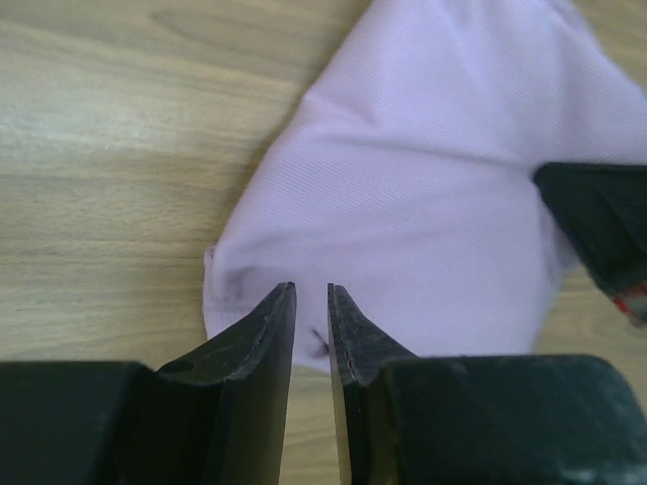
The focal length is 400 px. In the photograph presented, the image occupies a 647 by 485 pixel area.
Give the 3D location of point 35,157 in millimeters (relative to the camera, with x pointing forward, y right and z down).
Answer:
(157, -117, -37)

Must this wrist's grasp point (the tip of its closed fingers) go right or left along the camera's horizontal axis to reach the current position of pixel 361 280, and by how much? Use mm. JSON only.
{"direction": "right", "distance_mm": 24}

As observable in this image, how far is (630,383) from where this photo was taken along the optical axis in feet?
0.993

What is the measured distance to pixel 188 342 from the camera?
19.1cm

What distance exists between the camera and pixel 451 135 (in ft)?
0.636

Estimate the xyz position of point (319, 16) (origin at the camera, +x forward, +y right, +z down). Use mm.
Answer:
(179, -3, -106)

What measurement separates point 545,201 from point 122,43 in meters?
0.223

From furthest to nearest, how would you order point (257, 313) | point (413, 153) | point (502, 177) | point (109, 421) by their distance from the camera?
point (502, 177) → point (413, 153) → point (257, 313) → point (109, 421)

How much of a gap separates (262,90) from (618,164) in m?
0.187

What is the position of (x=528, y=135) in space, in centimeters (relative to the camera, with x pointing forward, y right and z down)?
(21.1, 10.9, -6.0)

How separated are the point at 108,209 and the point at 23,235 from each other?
0.034m

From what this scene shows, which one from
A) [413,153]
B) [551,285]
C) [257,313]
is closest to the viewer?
[257,313]

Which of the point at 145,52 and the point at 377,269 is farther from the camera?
the point at 377,269

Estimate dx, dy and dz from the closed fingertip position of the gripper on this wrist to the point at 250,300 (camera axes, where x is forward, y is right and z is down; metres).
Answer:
(0.037, -0.030, 0.008)

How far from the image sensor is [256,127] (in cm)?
18.0

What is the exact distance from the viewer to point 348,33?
185 mm

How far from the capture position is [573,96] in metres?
0.205

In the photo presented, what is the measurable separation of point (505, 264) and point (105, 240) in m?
0.210

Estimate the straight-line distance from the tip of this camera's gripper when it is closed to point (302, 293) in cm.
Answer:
4.7

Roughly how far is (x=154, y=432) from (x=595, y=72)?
9.73 inches

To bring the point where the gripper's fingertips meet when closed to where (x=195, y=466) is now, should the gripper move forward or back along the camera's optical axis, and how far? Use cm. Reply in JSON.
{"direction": "back", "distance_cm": 9.8}

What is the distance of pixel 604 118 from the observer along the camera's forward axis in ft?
0.667

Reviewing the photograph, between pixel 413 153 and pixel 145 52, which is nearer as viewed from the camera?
pixel 145 52

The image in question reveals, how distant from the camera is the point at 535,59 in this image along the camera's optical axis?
0.198 metres

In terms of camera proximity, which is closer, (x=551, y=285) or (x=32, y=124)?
(x=32, y=124)

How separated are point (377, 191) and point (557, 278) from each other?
0.142 metres

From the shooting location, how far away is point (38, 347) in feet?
0.561
